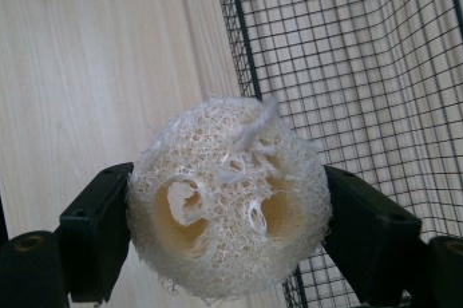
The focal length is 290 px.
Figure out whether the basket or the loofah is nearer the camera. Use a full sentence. Of the two, the loofah and the basket, the one nearest the camera is the loofah.
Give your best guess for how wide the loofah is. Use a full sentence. The physical width of the loofah comes out to 51 millimeters.
